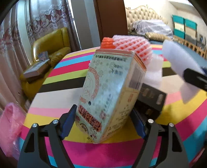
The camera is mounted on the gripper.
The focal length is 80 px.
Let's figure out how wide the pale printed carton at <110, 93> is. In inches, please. 2.6 in.
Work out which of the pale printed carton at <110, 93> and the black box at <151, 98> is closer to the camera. The pale printed carton.
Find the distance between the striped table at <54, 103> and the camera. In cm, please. 16.3 cm.
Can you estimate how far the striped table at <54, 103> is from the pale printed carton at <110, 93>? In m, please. 0.160 m.
